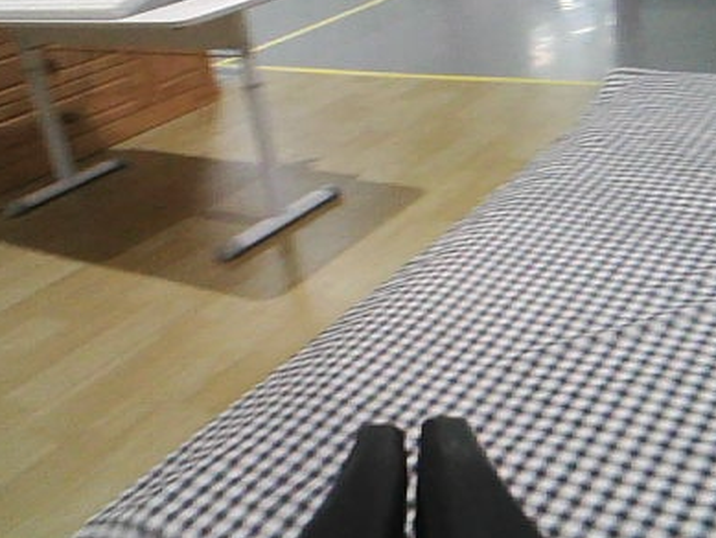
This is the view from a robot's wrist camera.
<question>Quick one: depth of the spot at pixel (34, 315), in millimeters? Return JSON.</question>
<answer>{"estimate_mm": 2484}</answer>
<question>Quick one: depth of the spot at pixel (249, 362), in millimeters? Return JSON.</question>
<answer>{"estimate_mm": 2086}</answer>
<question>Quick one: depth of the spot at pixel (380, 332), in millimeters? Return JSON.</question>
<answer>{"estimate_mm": 1030}</answer>
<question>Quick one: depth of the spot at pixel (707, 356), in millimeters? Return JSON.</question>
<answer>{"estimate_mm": 871}</answer>
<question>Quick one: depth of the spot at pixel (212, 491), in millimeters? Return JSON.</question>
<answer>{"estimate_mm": 876}</answer>
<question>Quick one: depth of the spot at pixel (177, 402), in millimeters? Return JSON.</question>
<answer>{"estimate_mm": 1987}</answer>
